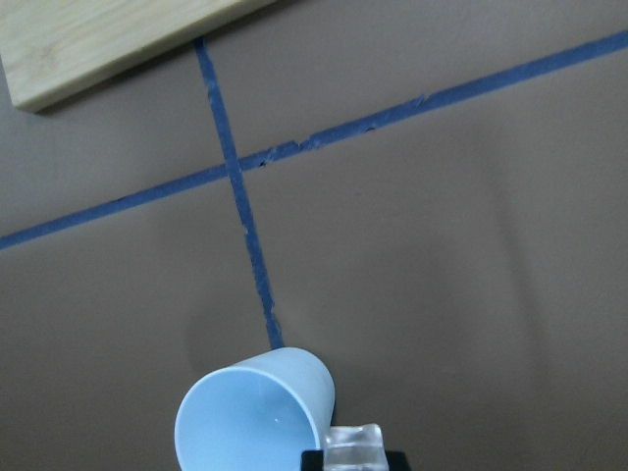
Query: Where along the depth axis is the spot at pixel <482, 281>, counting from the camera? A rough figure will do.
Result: ~27 centimetres.
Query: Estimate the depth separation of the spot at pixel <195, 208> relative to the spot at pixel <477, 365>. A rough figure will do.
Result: ~5 centimetres.
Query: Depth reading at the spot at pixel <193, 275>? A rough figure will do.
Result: ~32 centimetres.
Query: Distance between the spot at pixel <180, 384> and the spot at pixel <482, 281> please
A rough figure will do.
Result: ~22 centimetres.
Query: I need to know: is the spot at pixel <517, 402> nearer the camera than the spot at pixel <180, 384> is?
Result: Yep.
